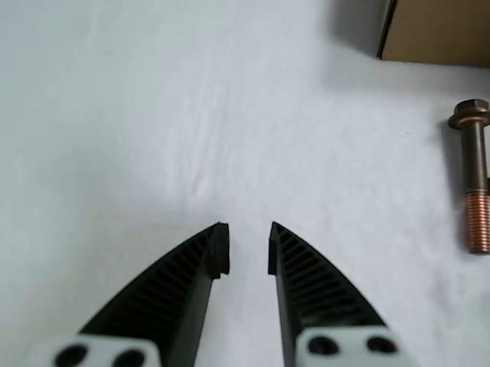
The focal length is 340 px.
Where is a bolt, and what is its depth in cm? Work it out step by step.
Location: (476, 183)
Endpoints: (468, 99), (468, 251)
Size in the image = 251 - 99 = 152 px
Real size ≈ 7.6 cm
Depth = focal length · real size / size in the image = 340 · 7.6 / 152 = 17.0 cm
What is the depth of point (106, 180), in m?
0.212
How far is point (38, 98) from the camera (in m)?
0.248
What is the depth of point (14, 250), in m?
0.202
